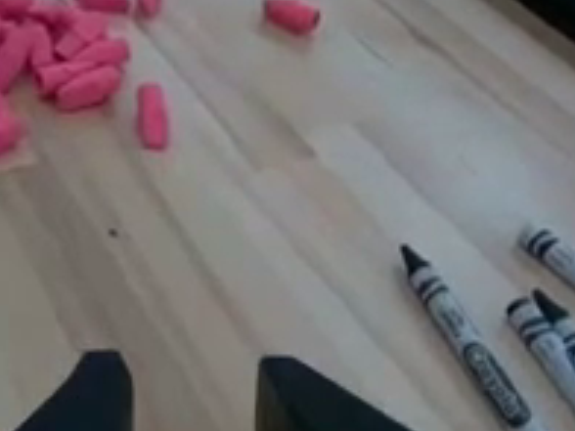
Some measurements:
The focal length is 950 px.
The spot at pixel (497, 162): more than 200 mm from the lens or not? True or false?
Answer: true
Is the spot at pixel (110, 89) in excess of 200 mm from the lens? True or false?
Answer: true
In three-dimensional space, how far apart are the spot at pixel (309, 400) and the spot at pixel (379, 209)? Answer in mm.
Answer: 245
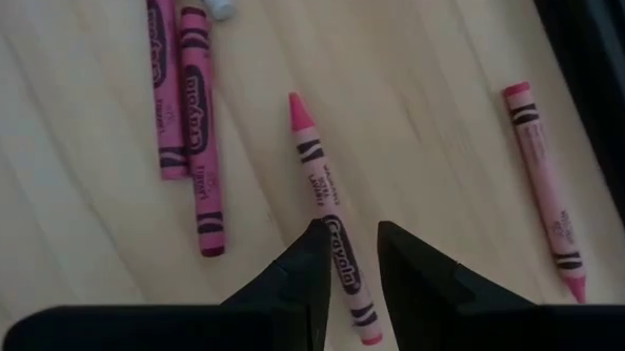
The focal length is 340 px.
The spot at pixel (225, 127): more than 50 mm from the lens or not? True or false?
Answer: true
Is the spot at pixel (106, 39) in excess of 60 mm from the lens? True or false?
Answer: true
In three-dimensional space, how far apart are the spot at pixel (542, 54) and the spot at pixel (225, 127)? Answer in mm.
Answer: 129
